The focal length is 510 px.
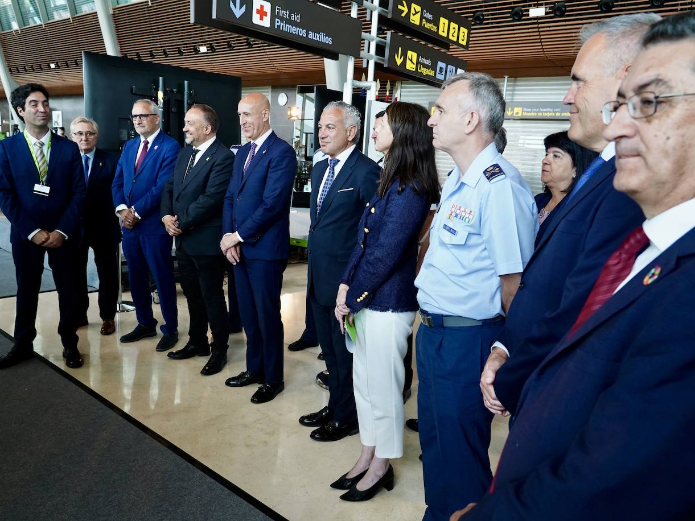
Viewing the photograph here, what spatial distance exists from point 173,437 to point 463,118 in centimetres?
218

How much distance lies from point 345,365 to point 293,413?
62 cm

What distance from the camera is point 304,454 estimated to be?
260cm

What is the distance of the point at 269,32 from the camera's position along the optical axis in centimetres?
337

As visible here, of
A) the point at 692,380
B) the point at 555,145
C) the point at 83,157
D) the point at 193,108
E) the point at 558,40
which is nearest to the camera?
the point at 692,380

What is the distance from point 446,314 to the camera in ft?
5.65

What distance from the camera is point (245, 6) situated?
124 inches

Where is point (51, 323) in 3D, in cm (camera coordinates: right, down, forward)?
(-257, 55, 443)

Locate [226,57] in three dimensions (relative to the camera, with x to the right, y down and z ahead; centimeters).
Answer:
(-281, -471, 1176)

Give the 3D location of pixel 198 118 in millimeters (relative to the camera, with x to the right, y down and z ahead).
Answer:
(-1052, -1010, 3602)

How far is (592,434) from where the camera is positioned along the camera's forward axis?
0.67 metres

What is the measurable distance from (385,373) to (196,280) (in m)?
2.15

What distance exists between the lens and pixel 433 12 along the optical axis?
530cm

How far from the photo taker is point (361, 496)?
223cm

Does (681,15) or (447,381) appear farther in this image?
(447,381)

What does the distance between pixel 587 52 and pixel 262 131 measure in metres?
2.30

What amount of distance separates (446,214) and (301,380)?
85.2 inches

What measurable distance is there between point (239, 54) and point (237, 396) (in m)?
10.1

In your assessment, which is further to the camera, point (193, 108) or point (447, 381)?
point (193, 108)

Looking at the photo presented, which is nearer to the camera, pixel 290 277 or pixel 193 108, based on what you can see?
pixel 193 108

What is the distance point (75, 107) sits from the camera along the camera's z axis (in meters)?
16.8

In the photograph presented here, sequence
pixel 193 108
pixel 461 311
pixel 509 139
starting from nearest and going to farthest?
1. pixel 461 311
2. pixel 193 108
3. pixel 509 139

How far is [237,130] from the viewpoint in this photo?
23.7 feet
